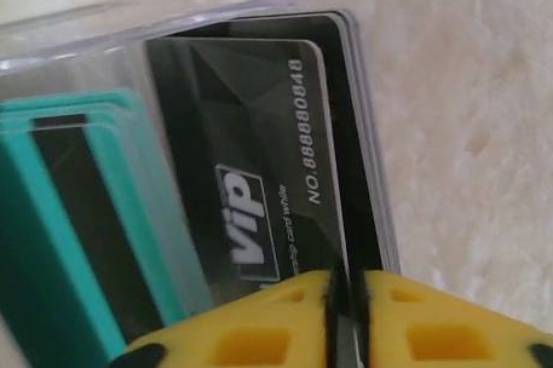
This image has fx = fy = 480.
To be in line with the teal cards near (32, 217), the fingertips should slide 5.9 cm to the left.
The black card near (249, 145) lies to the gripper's left.
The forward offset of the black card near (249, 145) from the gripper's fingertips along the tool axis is 1.7 cm.
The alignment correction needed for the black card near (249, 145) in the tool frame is 2.0 cm to the left and 2.4 cm up.
